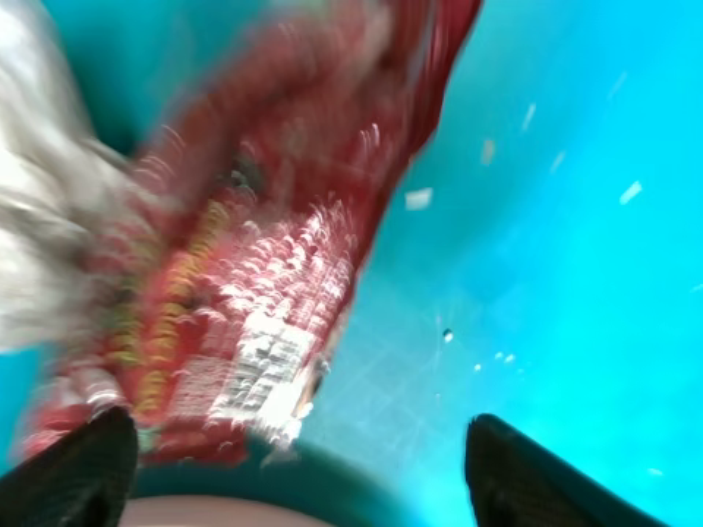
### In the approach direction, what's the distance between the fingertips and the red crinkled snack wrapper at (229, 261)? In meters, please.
about 0.009 meters

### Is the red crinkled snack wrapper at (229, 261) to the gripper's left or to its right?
left

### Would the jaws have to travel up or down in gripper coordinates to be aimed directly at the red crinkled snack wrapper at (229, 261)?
up

